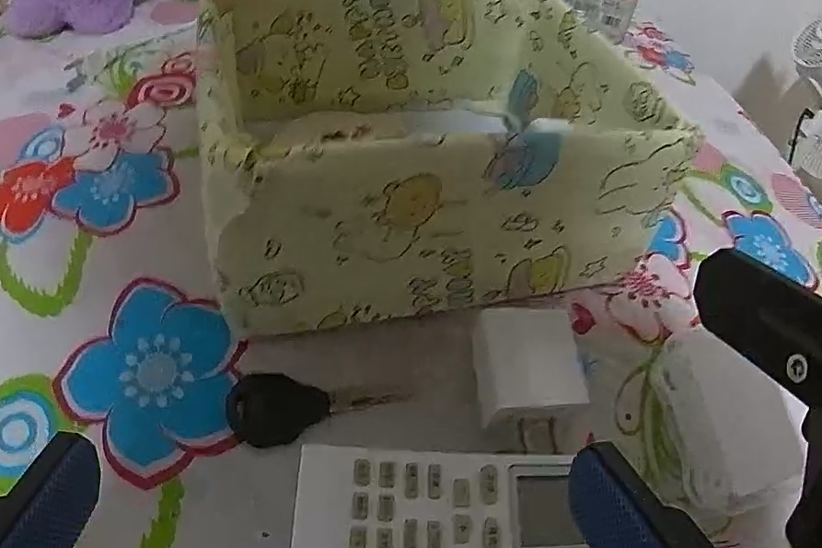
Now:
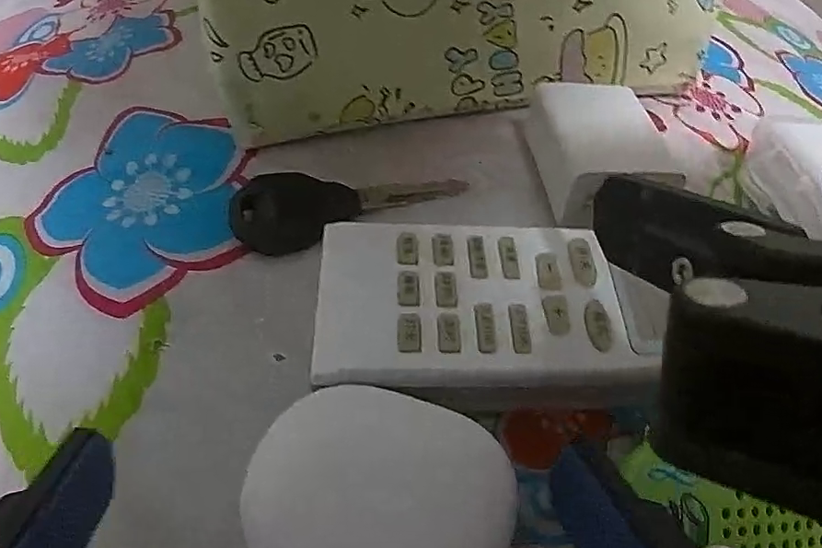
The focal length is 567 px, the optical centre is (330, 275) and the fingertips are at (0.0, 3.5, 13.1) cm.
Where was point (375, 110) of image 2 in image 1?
[347, 320]
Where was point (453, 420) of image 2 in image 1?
out of view
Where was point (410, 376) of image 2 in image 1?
out of view
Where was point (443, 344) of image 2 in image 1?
out of view
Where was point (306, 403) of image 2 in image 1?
out of view
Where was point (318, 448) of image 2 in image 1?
out of view
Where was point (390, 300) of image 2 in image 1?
[346, 514]
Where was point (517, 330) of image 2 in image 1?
[432, 540]
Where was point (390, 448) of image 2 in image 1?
out of view
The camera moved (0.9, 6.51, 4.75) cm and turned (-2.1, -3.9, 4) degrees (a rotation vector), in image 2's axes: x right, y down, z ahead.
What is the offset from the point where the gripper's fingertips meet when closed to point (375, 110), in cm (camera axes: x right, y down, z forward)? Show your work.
In image 1: (347, 320)
Lens distortion: small
Corrected for the turn = (347, 320) rotated by (2.1, 3.9, -4) degrees = (388, 297)
Parallax in y = 297 - 110 = 187 px
Pixels from centre = 297 - 275 = 22 px
Depth = (focal length · move down - pixels from centre · move ahead) / parallax = (567 · 6.51 - 22 · 4.75) / 187 = (3691.17 - 104.5) / 187 = 3586.67 / 187 = 19.2 cm
Right of the camera ≈ 1.6 cm
Down from the camera ≈ -5.8 cm
Offset = (right, down, depth) - fingertips = (1.6, -5.8, 19.2) - (0.0, 3.5, 13.1) = (1.6, -9.3, 6.1) cm
Between the fingers? no
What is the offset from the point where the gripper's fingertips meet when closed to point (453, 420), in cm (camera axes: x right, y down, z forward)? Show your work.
In image 1: out of view, so can't triangulate
Depth by eye ≈ 11.3 cm
Right of the camera ≈ 2.6 cm
Down from the camera ≈ 3.0 cm
Offset = (right, down, depth) - fingertips = (2.6, 3.0, 11.3) - (0.0, 3.5, 13.1) = (2.6, -0.5, -1.8) cm
Between the fingers? maybe
